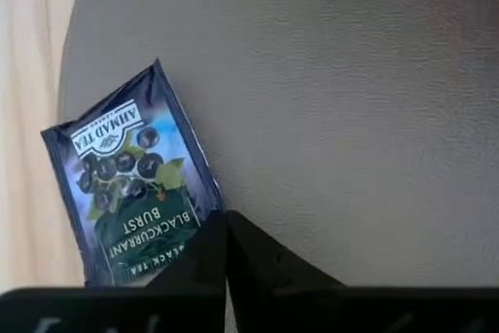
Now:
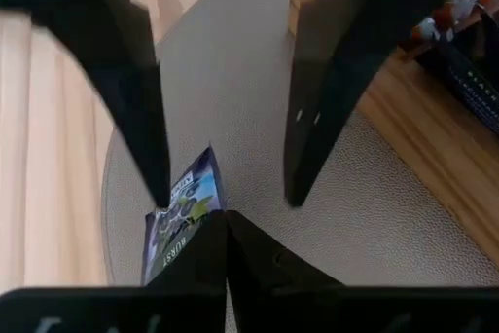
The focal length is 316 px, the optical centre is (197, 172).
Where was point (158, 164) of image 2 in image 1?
moved
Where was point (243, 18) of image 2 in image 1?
out of view
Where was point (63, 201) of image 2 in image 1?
[13, 113]
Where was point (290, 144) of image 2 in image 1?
moved
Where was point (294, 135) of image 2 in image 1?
moved
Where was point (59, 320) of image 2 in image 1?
on the gripper
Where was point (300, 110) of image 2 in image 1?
moved
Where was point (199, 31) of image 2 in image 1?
out of view
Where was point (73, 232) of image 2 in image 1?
[26, 152]
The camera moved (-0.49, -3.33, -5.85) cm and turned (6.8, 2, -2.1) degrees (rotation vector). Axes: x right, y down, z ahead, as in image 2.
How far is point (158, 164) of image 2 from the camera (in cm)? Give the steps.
Same point in image 1: it moved, so can't triangulate
Depth ≈ 10.5 cm
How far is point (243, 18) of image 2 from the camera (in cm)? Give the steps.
Same point in image 1: out of view, so can't triangulate
Depth ≈ 22.8 cm
